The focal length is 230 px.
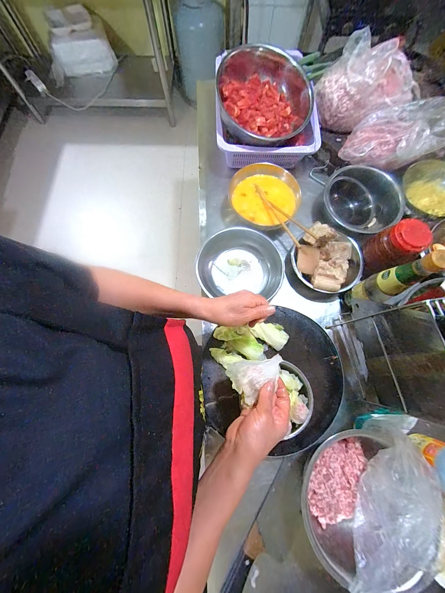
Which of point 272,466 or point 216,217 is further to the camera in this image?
point 216,217

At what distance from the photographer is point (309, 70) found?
2.214 feet

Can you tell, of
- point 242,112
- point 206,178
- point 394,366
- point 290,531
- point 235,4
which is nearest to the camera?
point 394,366

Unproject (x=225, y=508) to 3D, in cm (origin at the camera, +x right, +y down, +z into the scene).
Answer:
(0.4, 26.4, 28.2)

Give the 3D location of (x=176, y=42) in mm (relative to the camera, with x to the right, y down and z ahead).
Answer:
(-299, -1649, 1467)

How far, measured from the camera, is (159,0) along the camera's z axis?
119.9cm

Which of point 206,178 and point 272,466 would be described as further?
point 206,178

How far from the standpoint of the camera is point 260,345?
52.1 cm

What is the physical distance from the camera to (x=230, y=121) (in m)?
0.614

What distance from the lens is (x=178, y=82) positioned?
1696mm

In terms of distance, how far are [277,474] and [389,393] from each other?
0.290m

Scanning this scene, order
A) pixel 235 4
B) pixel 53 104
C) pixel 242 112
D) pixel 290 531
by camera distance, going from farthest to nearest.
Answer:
pixel 53 104 → pixel 235 4 → pixel 242 112 → pixel 290 531

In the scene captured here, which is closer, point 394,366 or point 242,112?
point 394,366

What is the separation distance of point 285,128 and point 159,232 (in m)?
1.195

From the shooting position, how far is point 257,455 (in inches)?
11.98

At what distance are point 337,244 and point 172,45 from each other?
6.174ft

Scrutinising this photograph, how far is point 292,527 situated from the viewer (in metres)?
0.462

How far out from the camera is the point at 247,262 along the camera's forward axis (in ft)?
2.004

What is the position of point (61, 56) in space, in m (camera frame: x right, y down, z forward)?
(-1.060, -1.577, 1.488)

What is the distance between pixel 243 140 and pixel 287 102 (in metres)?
0.193

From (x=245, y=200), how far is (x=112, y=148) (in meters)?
1.547

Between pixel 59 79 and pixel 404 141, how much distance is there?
2.016 metres

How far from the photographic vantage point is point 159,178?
5.348 feet
